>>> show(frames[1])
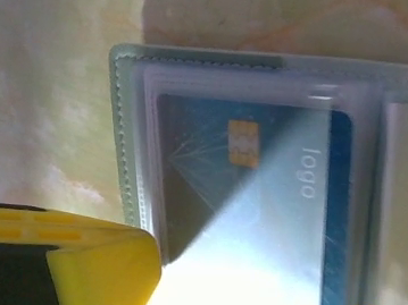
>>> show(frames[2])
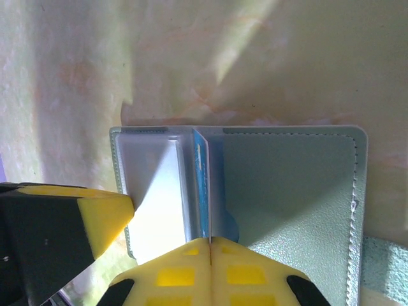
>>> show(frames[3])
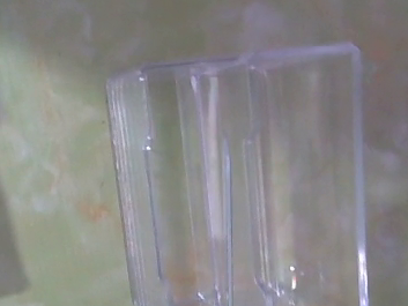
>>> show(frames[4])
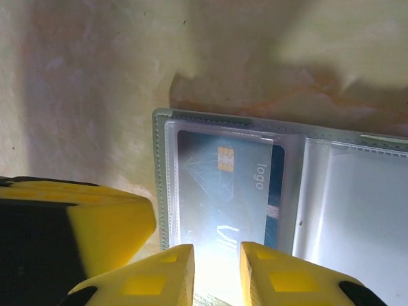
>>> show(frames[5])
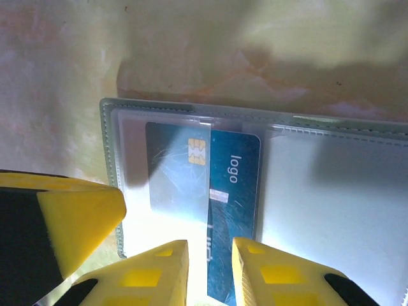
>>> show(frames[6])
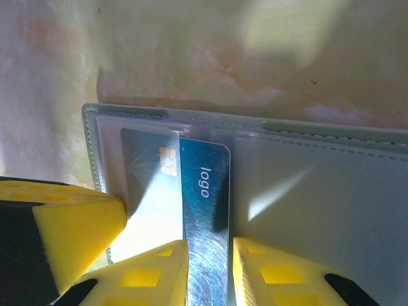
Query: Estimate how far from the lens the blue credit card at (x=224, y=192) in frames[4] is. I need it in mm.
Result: 127 mm
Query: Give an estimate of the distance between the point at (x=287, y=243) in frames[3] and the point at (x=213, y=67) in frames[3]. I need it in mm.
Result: 86 mm
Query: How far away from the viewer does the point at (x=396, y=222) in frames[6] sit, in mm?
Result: 64 mm
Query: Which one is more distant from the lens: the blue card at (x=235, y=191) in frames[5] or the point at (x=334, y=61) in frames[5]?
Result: the blue card at (x=235, y=191) in frames[5]
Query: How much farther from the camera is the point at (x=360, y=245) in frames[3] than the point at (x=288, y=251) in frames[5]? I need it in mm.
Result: 110 mm
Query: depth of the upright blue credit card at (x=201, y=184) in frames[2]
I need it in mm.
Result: 127 mm
